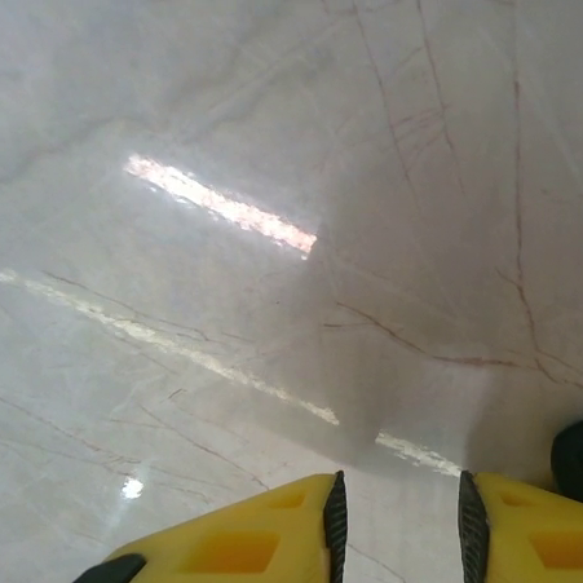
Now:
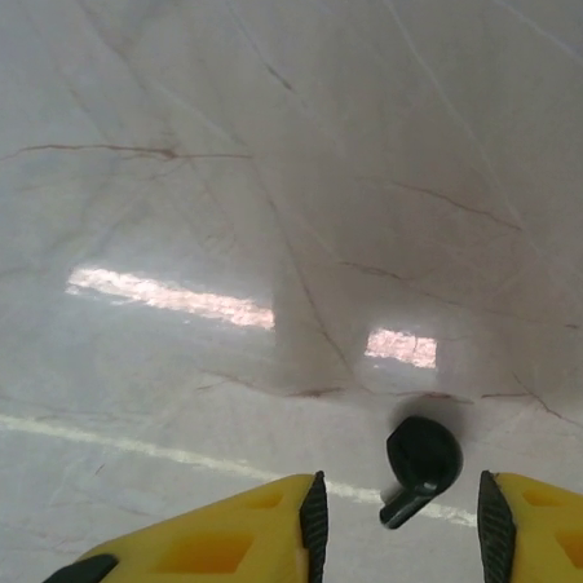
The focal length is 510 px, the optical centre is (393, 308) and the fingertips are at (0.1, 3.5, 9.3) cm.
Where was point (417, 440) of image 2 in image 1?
out of view
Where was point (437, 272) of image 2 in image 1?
out of view
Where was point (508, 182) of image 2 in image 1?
out of view
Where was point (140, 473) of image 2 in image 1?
[222, 409]
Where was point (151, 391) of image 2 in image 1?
[263, 315]
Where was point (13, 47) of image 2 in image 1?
out of view
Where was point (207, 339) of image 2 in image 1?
[358, 265]
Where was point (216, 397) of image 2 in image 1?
[345, 340]
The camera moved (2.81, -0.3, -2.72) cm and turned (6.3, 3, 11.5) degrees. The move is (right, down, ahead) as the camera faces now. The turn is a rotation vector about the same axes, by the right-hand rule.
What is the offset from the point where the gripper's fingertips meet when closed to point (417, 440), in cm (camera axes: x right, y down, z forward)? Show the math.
Match in image 1: out of view, so can't triangulate
Depth ≈ 10.5 cm
Right of the camera = (x - centre x) × depth / focal length = (417 - 393) × 10.5 / 510 = 0.5 cm
Down from the camera = (y - centre y) × depth / focal length = (440 - 308) × 10.5 / 510 = 2.7 cm
From the fingertips = (right, down, depth) - fingertips = (0.5, 2.7, 10.5) - (0.1, 3.5, 9.3) = (0.4, -0.8, 1.2) cm
Between the fingers? maybe
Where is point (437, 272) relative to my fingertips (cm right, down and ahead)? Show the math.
Match in image 1: out of view, so can't triangulate
Depth ≈ 9.5 cm
Right of the camera = (x - centre x) × depth / focal length = (437 - 393) × 9.5 / 510 = 0.8 cm
Down from the camera = (y - centre y) × depth / focal length = (272 - 308) × 9.5 / 510 = -0.7 cm
From the fingertips = (right, down, depth) - fingertips = (0.8, -0.7, 9.5) - (0.1, 3.5, 9.3) = (0.7, -4.2, 0.2) cm
Between the fingers? no
